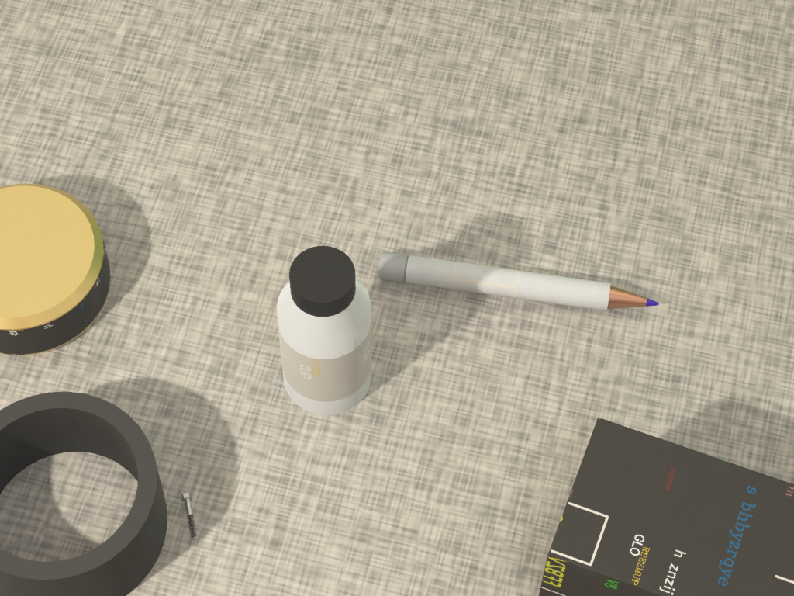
Estimate the distance from the camera to the bolt near (189,514). [cm] Number only.
85.7
Camera distance of the marker near (506,282) in cm? Number only.
91.1
Camera distance of the bottle near (325,332) in cm? Number only.
82.3
Could you tell me how far apart the bottle near (325,332) and the surface at (11,235) really are in cm? Number only.
18.2
Judge whether the surface at (360,299) lies more than 130 cm away from the camera. Return a boolean.
False
Give me the range from the camera to the surface at (324,392). [cm] Number only.
86.6
How far from the camera would you say the surface at (519,372) is in cm? Number only.
90.1
